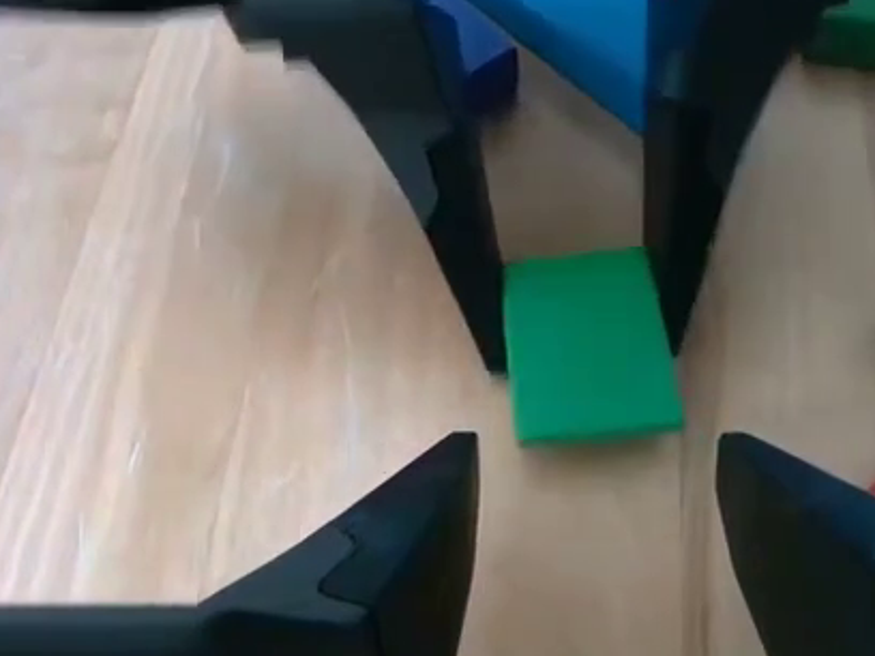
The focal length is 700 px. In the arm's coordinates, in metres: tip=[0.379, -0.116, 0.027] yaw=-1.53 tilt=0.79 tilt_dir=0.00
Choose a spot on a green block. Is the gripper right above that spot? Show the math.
Green block: at (592, 365)
Going straight down, the gripper lands at: (574, 515)
Gap right in the image ≈ 0.003 m
Gap up in the image ≈ 0.024 m
Image right, in the arm's axes = (cos(yaw), sin(yaw)) = (cos(-1.53), sin(-1.53)) = (0.041, -0.999)
Image up, in the arm's axes = (-sin(yaw), cos(yaw)) = (0.999, 0.041)
Move = gap right × image right + gap up × image up = 0.003 × (0.041, -0.999) + 0.024 × (0.999, 0.041) = (0.024, -0.002) m
New position = tip + move = (0.379, -0.116) + (0.024, -0.002) = (0.403, -0.118) m
Length of the move = √(0.024² + (-0.002)²) = 0.024 m
Lined up (within 0.02 m)? 0.024 ≥ 0.02, so no
